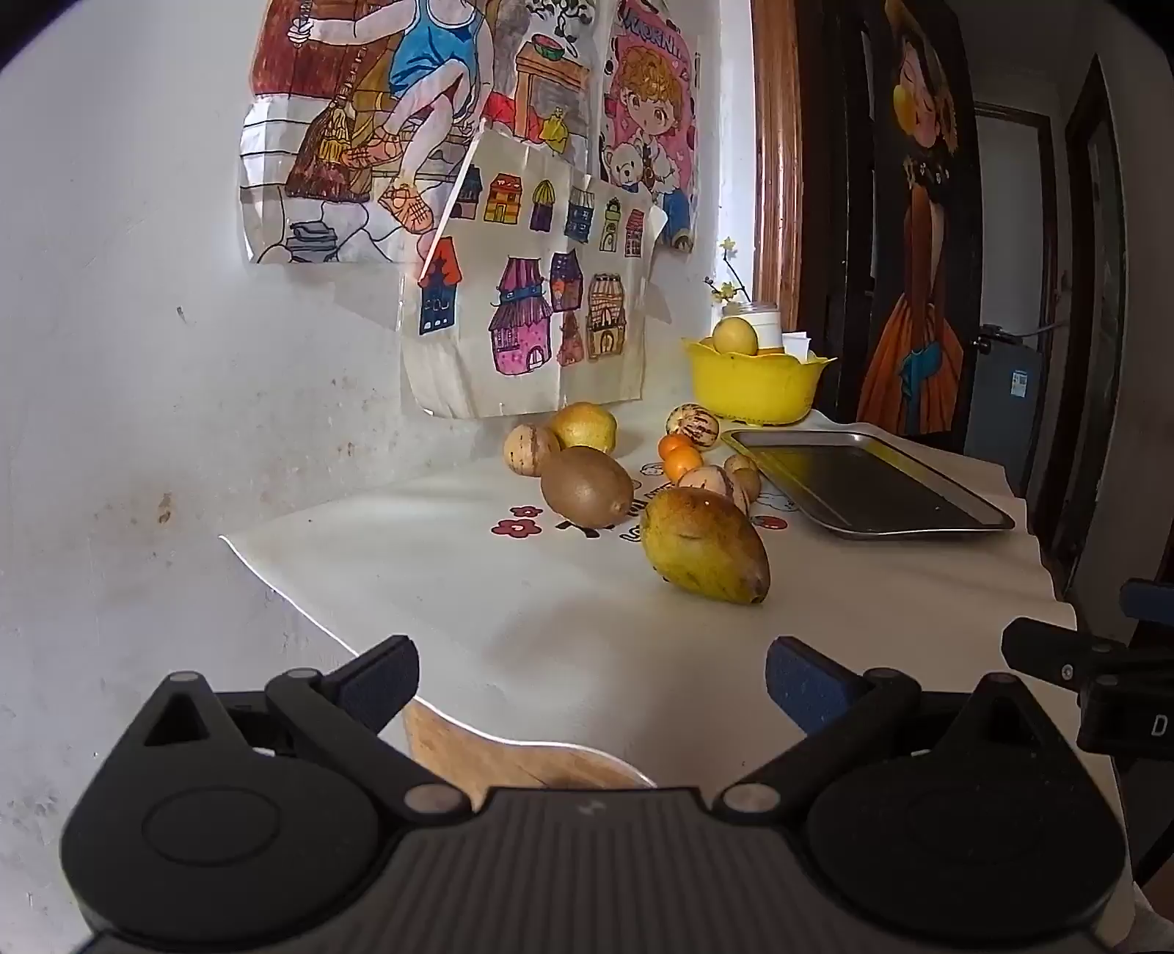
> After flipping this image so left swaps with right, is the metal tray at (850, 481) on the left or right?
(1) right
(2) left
(2)
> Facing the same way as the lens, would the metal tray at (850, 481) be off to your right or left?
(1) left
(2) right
(2)
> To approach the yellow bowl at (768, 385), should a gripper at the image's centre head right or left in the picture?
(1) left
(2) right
(2)
